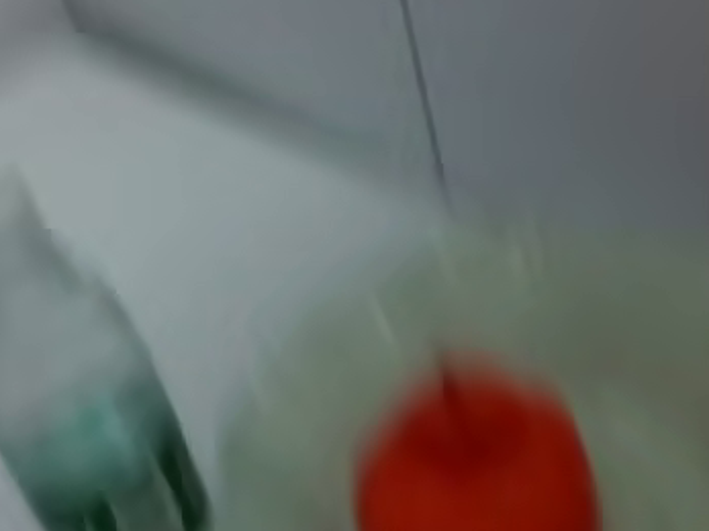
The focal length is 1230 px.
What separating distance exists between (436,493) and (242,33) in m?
0.366

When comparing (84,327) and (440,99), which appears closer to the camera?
(84,327)

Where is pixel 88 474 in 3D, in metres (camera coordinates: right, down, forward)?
(-0.088, 0.070, 0.408)

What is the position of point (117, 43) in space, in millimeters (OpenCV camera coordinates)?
(-164, -153, 864)

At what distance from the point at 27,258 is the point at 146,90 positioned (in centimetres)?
44.2

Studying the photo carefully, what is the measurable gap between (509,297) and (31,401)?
19.9 centimetres

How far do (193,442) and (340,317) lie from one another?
0.101 metres

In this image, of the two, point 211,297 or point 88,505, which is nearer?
point 88,505

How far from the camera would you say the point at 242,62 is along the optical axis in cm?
72.1

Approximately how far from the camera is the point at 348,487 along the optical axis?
47.3 centimetres

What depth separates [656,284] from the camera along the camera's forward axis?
1.569 ft

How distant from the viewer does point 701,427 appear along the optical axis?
0.466 meters

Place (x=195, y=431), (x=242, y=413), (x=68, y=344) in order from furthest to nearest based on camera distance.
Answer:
(x=195, y=431) → (x=242, y=413) → (x=68, y=344)

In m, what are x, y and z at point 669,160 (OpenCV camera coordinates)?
(0.119, -0.040, 0.477)

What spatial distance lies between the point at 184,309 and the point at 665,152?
25.6 centimetres

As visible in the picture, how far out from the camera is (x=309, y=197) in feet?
2.192

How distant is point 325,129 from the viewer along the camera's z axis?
2.241 ft

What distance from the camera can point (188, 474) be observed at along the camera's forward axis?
44.2 cm

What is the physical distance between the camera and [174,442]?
1.416ft

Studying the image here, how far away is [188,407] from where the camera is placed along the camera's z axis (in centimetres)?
56.0

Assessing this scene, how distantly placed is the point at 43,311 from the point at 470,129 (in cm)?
24.8

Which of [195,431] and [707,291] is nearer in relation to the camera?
[707,291]

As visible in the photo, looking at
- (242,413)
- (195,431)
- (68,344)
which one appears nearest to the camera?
(68,344)
